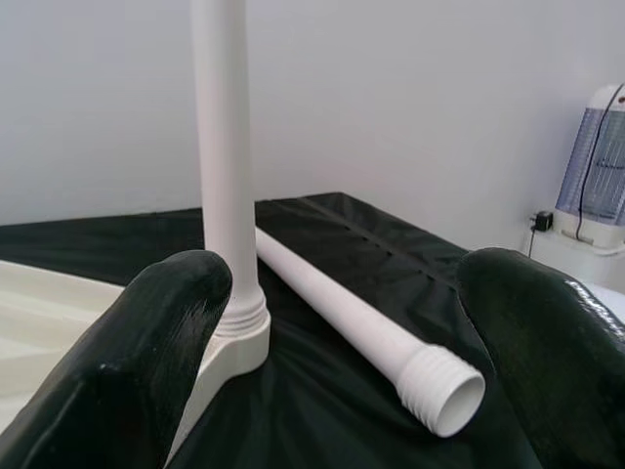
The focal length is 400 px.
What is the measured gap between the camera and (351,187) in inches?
31.45

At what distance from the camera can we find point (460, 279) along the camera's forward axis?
9.9 centimetres

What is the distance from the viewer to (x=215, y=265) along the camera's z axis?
0.09 m

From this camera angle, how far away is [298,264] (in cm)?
41.5

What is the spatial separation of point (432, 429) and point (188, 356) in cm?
22.7

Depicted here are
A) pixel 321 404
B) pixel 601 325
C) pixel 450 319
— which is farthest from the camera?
pixel 450 319

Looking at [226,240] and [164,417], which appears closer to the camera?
[164,417]

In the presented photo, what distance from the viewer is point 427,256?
0.51 metres

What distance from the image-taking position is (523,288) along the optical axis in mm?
76

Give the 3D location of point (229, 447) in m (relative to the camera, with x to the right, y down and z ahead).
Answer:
(-0.052, 0.133, 0.238)

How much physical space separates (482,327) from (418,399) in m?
0.19

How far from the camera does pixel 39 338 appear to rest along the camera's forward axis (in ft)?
0.98

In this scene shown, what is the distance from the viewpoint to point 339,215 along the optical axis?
0.66 m

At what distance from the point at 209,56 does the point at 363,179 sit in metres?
0.58

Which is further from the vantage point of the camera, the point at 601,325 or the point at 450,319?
the point at 450,319

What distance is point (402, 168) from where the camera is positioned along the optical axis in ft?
2.74

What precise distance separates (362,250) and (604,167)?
832 millimetres

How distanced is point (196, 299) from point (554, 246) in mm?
1142

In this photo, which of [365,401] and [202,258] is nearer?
[202,258]

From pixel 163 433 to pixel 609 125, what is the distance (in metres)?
1.20

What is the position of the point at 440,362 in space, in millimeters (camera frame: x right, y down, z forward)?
(83, 88, 258)

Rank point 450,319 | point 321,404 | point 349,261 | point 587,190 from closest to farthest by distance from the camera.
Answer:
point 321,404, point 450,319, point 349,261, point 587,190

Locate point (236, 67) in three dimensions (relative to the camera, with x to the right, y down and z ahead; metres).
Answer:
(-0.051, -0.105, 0.254)
